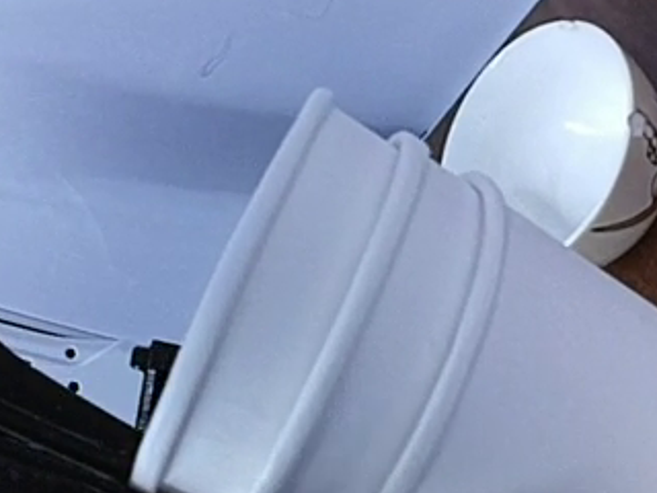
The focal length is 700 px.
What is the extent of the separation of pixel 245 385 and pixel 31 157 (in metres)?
0.513

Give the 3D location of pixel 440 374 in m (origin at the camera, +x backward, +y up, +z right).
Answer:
(-0.097, -0.018, 0.016)

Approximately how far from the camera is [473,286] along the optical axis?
10.3 cm

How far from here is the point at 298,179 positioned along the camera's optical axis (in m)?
0.101

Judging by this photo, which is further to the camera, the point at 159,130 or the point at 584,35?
the point at 159,130

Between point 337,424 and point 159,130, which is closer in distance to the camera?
point 337,424

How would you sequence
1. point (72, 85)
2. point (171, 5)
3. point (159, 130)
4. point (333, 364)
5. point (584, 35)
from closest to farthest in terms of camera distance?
point (333, 364), point (584, 35), point (171, 5), point (72, 85), point (159, 130)

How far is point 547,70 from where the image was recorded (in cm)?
30.6

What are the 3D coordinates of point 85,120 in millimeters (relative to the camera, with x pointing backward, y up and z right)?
(-520, 96, -192)

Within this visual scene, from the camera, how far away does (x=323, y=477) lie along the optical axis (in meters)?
0.098

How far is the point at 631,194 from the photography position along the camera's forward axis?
0.805 ft

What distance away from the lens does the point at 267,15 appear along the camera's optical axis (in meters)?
0.471

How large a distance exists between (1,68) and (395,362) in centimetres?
48.2

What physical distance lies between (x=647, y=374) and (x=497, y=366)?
1.32 inches

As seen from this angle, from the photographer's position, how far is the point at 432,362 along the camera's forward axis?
0.098 meters

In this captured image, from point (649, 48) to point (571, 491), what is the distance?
0.284 m

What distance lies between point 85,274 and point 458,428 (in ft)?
2.010

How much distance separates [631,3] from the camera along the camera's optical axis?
13.23 inches

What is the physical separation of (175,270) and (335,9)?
0.307 m

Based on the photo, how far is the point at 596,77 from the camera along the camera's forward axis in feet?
0.937

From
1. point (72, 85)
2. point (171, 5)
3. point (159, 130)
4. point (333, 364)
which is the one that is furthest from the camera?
point (159, 130)

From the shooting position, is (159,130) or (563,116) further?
(159,130)

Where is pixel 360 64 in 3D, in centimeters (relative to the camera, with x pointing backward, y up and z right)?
(-50.8, 13.5, 2.2)
